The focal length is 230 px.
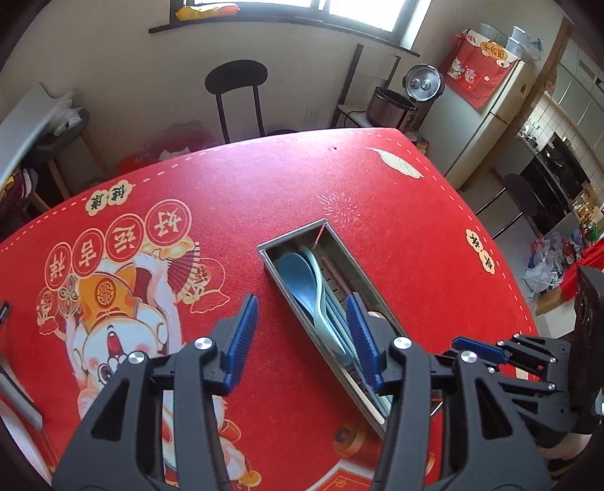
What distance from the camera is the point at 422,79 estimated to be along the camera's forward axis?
3.371ft

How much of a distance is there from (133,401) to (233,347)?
44 mm

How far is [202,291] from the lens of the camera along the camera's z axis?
0.840 ft

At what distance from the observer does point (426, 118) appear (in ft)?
4.839

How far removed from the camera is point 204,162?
1.191 feet

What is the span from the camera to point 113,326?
202mm

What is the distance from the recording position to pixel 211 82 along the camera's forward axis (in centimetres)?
60.3

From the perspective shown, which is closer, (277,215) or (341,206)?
(277,215)

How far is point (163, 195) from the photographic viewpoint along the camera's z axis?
31.3 centimetres

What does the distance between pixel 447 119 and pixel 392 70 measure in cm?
56.4

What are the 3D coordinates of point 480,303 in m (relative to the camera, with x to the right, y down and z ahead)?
(0.329, 0.112, 0.324)

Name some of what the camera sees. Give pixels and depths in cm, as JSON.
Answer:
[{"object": "steel tray", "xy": [291, 240], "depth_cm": 27.5}, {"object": "red tablecloth", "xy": [242, 212], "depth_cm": 32.5}]

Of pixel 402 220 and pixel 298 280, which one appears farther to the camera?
pixel 402 220

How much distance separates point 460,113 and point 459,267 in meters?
1.532

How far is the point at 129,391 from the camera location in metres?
0.047

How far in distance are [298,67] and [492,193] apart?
2.473m

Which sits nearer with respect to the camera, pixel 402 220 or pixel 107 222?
pixel 107 222

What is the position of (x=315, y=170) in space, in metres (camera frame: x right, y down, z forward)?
(0.023, -0.128, 0.401)
